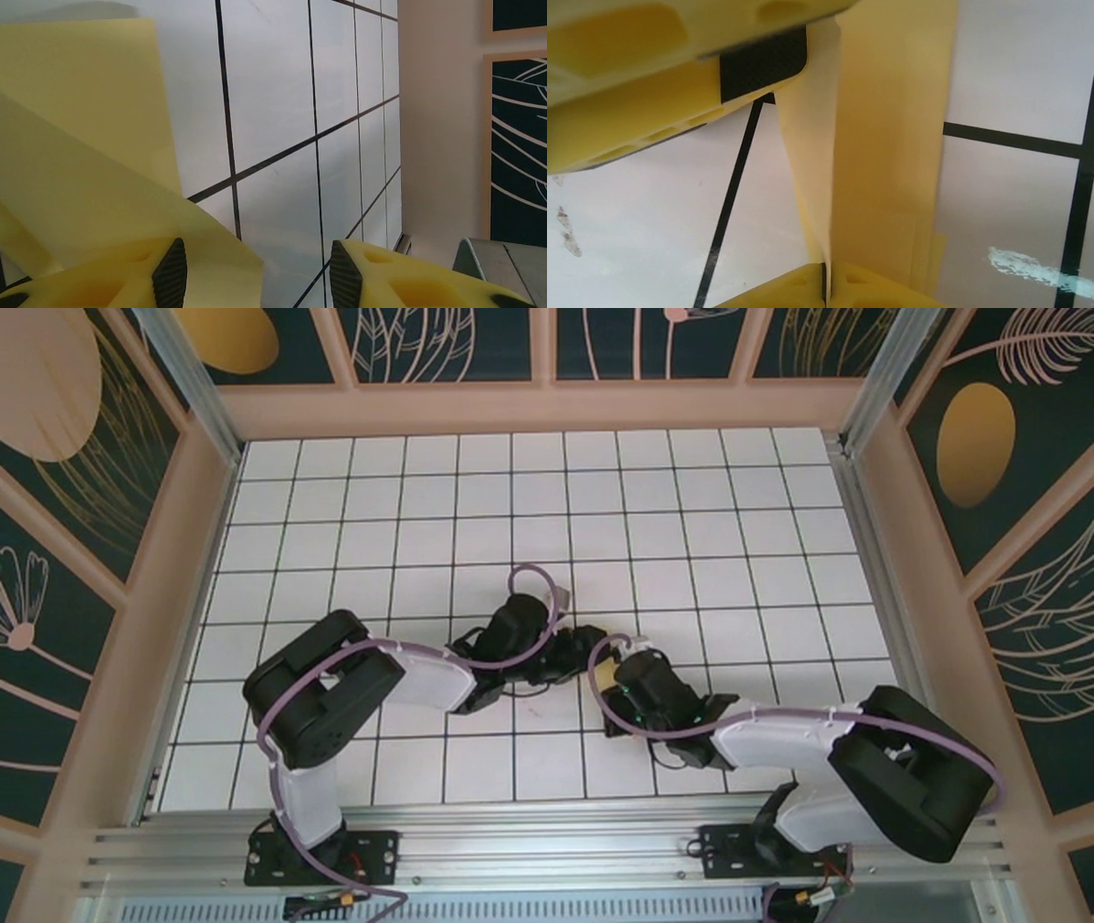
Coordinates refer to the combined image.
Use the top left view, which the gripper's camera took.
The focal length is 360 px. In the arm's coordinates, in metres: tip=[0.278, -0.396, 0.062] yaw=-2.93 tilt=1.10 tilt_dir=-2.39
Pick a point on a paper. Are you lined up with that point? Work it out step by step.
Paper: at (72, 131)
Spot straight below the gripper: (179, 239)
Gap right in the image ≈ -0.022 m
Gap up in the image ≈ 0.032 m
Image right, in the arm's axes = (cos(yaw), sin(yaw)) = (cos(-2.93), sin(-2.93)) = (-0.978, -0.210)
Image up, in the arm's axes = (-sin(yaw), cos(yaw)) = (0.210, -0.978)
Move = gap right · image right + gap up · image up = -0.022 · (-0.978, -0.210) + 0.032 · (0.210, -0.978) = (0.028, -0.027) m
New position = tip + move = (0.278, -0.396) + (0.028, -0.027) = (0.306, -0.423) m
Distance to move = √(0.028² + (-0.027)²) = 0.039 m
Lined up (within 0.02 m)? 0.039 ≥ 0.02, so no
